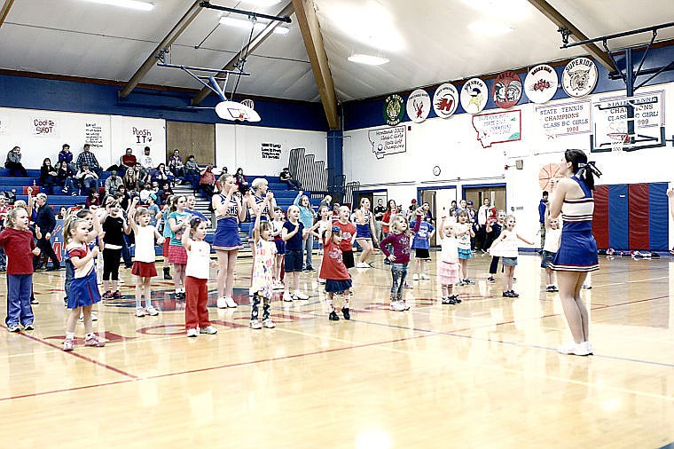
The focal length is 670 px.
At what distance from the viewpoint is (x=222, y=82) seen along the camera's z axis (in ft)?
85.8

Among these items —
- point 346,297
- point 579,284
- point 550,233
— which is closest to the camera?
point 579,284

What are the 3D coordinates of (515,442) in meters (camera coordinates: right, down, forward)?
(1.00, 1.22, 3.76)

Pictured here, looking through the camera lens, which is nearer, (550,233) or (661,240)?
(550,233)

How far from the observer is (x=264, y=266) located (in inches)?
309

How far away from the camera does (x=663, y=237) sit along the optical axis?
19703 mm

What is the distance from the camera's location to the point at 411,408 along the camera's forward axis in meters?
4.47

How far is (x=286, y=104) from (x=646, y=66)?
49.2 ft

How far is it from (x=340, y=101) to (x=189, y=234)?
23.1 m

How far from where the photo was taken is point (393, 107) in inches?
1090

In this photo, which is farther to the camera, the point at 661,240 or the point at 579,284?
the point at 661,240

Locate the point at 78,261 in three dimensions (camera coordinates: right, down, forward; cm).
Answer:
(-259, 37, 674)

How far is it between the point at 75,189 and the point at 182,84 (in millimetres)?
6776

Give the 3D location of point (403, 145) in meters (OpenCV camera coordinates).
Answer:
(2.69, -3.23, 27.39)

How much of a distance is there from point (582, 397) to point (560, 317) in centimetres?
388

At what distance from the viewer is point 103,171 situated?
77.7 ft

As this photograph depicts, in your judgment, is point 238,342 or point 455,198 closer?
point 238,342

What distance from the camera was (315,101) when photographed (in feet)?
99.9

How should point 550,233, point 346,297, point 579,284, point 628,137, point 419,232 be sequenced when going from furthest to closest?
point 628,137
point 419,232
point 550,233
point 346,297
point 579,284

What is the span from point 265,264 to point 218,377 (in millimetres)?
2518

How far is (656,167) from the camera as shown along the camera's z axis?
19.7 m

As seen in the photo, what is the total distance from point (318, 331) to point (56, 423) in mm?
3727

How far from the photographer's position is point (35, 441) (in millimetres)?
3920
